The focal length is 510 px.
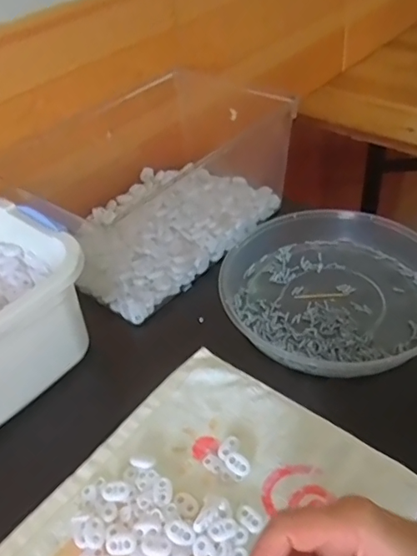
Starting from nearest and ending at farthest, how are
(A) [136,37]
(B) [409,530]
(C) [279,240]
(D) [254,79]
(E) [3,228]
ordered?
(B) [409,530]
(E) [3,228]
(C) [279,240]
(A) [136,37]
(D) [254,79]

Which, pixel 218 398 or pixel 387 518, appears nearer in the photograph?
pixel 387 518

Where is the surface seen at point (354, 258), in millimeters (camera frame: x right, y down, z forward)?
(172, -23, 595)

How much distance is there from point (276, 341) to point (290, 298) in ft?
0.214

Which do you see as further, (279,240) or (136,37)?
(136,37)

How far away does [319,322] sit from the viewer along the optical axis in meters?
0.518

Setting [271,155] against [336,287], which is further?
[271,155]

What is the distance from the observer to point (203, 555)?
1.143ft

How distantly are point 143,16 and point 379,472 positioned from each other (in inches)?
23.93

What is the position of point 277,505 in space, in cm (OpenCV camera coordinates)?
(5.3, 17.7, 38.3)

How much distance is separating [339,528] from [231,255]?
342 millimetres

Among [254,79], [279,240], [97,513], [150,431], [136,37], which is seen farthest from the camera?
[254,79]

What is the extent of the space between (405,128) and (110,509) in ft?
2.530

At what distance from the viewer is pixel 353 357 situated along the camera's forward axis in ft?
1.565

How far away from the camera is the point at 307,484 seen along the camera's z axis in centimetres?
38.7

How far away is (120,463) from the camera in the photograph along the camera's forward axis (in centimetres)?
41.8

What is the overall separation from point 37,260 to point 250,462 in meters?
0.285

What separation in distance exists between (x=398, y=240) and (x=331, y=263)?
79 millimetres

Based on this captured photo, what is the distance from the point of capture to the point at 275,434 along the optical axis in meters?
0.426

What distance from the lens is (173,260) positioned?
1.884 feet

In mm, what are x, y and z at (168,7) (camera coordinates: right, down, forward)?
(-51, -349, 677)

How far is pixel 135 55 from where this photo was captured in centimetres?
68.5

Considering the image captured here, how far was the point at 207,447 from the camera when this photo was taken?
423mm
